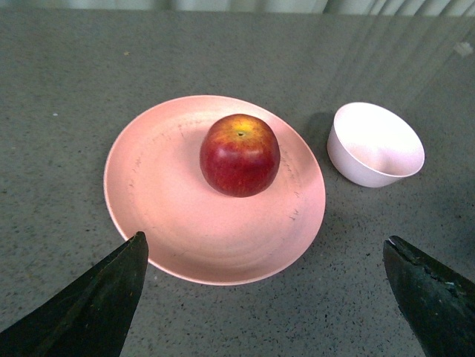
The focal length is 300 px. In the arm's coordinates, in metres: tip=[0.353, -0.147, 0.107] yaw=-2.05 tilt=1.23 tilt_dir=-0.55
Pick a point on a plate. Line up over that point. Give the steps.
Plate: pixel (213, 238)
Where the gripper would land: (200, 348)
Gap right in the image: about 0.004 m
Gap up in the image: about 0.092 m
Image right, in the arm's axes = (cos(yaw), sin(yaw)) = (cos(-2.05), sin(-2.05)) = (-0.461, -0.887)
Image up, in the arm's axes = (-sin(yaw), cos(yaw)) = (0.887, -0.461)
Move = gap right * image right + gap up * image up = 0.004 * (-0.461, -0.887) + 0.092 * (0.887, -0.461) = (0.080, -0.046) m
Goal = tip + move = (0.353, -0.147) + (0.080, -0.046) = (0.433, -0.193) m
Distance to move = sqrt(0.080^2 + (-0.046)^2) = 0.092 m
Lined up to begin with (within 0.02 m)? 0.092 >= 0.02, so no
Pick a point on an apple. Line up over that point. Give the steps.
Apple: pixel (240, 152)
Where the gripper would land: (200, 348)
Gap right in the image: about 0.013 m
Gap up in the image: about 0.140 m
Image right, in the arm's axes = (cos(yaw), sin(yaw)) = (cos(-2.05), sin(-2.05)) = (-0.461, -0.887)
Image up, in the arm's axes = (-sin(yaw), cos(yaw)) = (0.887, -0.461)
Move = gap right * image right + gap up * image up = 0.013 * (-0.461, -0.887) + 0.140 * (0.887, -0.461) = (0.118, -0.076) m
Goal = tip + move = (0.353, -0.147) + (0.118, -0.076) = (0.471, -0.223) m
Distance to move = sqrt(0.118^2 + (-0.076)^2) = 0.140 m
Lined up to begin with (within 0.02 m)? 0.140 >= 0.02, so no
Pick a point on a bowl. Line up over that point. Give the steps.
Bowl: pixel (375, 149)
Where the gripper would land: (200, 348)
Gap right in the image: about 0.216 m
Gap up in the image: about 0.245 m
Image right, in the arm's axes = (cos(yaw), sin(yaw)) = (cos(-2.05), sin(-2.05)) = (-0.461, -0.887)
Image up, in the arm's axes = (-sin(yaw), cos(yaw)) = (0.887, -0.461)
Move = gap right * image right + gap up * image up = 0.216 * (-0.461, -0.887) + 0.245 * (0.887, -0.461) = (0.118, -0.305) m
Goal = tip + move = (0.353, -0.147) + (0.118, -0.305) = (0.471, -0.452) m
Distance to move = sqrt(0.118^2 + (-0.305)^2) = 0.327 m
Lined up to begin with (within 0.02 m)? 0.327 >= 0.02, so no
